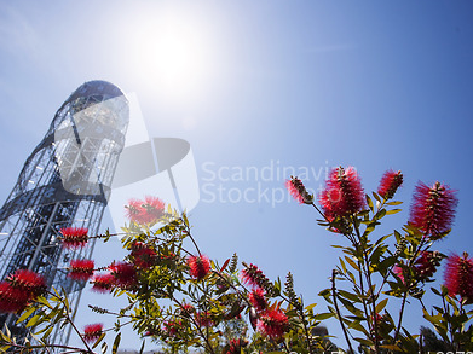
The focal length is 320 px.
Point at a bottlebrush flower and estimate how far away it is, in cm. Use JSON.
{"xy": [433, 209], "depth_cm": 43.1}
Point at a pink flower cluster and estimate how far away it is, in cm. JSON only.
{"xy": [13, 291], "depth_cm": 53.0}
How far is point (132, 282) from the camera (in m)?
0.602
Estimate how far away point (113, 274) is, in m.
0.605
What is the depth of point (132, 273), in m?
0.608
